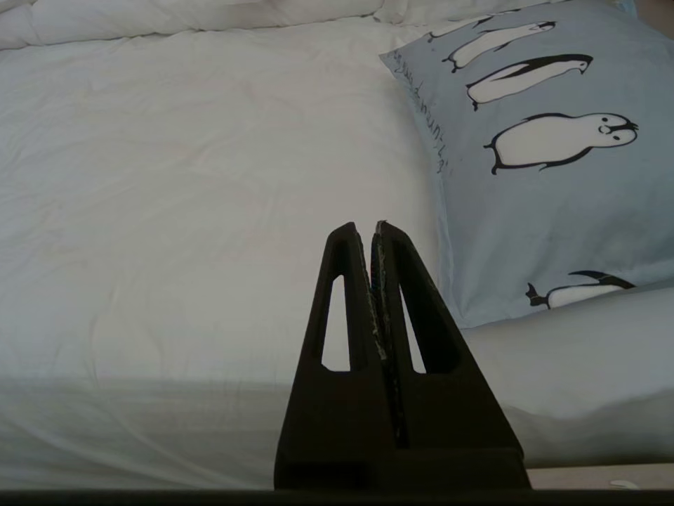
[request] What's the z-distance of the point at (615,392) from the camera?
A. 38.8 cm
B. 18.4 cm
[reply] A.
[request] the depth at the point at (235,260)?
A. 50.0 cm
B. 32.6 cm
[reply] A.
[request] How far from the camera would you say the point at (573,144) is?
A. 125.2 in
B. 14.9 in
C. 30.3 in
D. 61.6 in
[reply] B.
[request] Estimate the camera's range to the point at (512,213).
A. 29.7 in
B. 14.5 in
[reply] B.
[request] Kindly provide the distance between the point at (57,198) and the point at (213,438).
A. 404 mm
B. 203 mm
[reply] A.
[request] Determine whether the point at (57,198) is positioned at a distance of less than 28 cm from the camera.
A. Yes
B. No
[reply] B.
